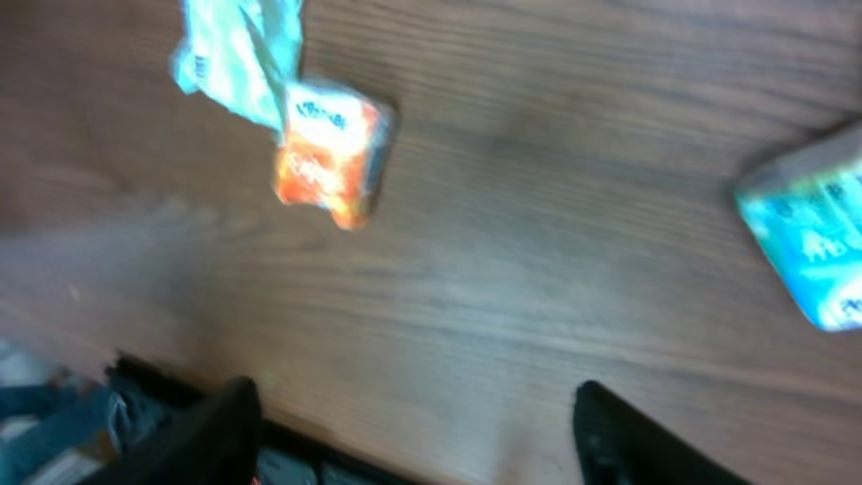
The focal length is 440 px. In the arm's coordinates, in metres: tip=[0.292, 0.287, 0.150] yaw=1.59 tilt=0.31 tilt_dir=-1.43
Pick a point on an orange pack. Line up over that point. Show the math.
Orange pack: at (337, 132)
Spot straight below the gripper: (521, 178)
Offset right in the picture ≈ -0.091 m
Offset up in the picture ≈ 0.024 m
Picture right, in the arm's axes = (cos(yaw), sin(yaw)) = (cos(1.59), sin(1.59)) = (-0.019, 1.000)
Picture up, in the arm's axes = (-sin(yaw), cos(yaw)) = (-1.000, -0.019)
Move = offset right · picture right + offset up · picture up = -0.091 · (-0.019, 1.000) + 0.024 · (-1.000, -0.019) = (-0.022, -0.091) m
Goal = tip + move = (0.292, 0.287) + (-0.022, -0.091) = (0.270, 0.196) m
Length of the move = √((-0.022)² + (-0.091)²) = 0.094 m
Lined up before moving (within 0.02 m)? 0.094 ≥ 0.02, so no
